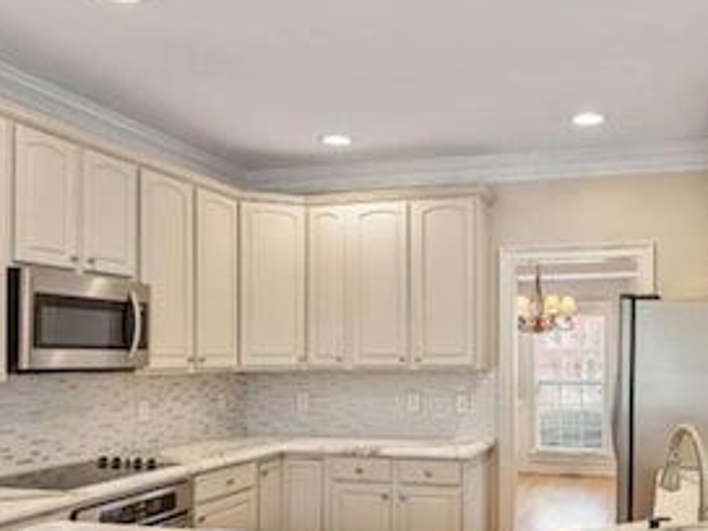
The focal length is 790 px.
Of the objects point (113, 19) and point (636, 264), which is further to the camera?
point (636, 264)

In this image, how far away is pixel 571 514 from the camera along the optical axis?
6.93 meters

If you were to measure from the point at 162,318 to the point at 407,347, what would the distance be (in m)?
1.37

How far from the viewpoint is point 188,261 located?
4.19 meters

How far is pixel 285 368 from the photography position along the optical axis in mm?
4681

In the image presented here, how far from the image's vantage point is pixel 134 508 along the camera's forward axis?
3237mm

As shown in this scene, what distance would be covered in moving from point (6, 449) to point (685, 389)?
2905 mm

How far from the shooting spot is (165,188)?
13.3ft

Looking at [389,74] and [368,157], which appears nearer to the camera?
[389,74]

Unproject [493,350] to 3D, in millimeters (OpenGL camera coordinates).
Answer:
(834, -504, -4564)

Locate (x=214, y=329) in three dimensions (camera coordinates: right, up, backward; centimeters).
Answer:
(-73, -36, -437)

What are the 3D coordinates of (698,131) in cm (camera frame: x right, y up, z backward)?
(180, 70, -398)

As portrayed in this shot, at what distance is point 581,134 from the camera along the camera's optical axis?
413 cm

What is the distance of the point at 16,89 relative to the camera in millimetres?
3554

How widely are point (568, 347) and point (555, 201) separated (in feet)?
17.8

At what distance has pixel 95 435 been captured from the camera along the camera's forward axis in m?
3.92

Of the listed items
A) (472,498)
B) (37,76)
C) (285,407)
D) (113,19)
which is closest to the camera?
(113,19)

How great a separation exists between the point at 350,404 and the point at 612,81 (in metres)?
2.57

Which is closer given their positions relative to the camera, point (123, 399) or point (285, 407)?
point (123, 399)

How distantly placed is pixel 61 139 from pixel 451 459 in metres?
2.40

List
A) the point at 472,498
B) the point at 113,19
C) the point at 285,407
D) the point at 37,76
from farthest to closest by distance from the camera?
the point at 285,407 > the point at 472,498 > the point at 37,76 > the point at 113,19

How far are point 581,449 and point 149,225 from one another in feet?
22.6

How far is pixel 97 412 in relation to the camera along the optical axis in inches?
155
